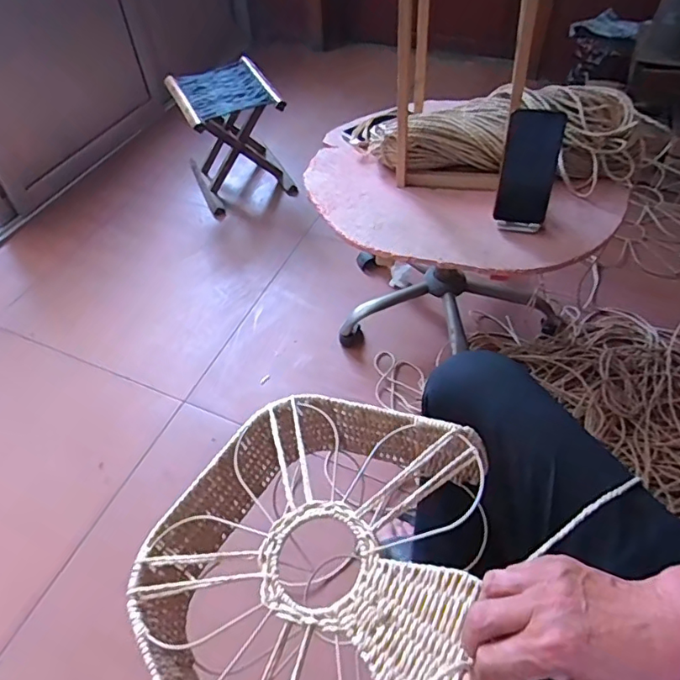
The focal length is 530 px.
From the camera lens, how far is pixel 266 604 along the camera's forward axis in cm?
47.2

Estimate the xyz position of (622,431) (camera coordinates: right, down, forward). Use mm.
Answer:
(520, 166, 998)

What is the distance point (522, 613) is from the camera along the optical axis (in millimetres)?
380

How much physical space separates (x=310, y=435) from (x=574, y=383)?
0.661 m

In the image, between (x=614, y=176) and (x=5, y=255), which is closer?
(x=614, y=176)

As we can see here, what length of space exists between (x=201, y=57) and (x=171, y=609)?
1.996 meters

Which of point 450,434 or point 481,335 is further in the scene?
point 481,335

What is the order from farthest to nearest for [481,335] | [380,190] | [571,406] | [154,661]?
[481,335] → [571,406] → [380,190] → [154,661]

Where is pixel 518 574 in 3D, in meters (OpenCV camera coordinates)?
(0.132, 0.173, 0.409)

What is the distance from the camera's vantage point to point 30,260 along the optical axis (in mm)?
1385

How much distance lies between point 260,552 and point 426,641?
0.162 metres

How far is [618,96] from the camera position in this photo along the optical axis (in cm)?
86.2

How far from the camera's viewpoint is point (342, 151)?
39.06 inches

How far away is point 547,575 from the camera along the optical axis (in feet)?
1.304

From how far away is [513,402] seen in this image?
549mm

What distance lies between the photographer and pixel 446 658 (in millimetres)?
427

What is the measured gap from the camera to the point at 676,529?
0.509m

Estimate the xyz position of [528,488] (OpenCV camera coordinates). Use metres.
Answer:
(0.176, 0.138, 0.510)

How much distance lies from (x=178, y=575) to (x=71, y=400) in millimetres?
718

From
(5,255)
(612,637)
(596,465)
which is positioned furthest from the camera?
(5,255)

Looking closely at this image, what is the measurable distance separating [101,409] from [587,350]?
1039 mm

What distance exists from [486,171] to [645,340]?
22.27 inches

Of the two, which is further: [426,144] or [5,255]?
[5,255]
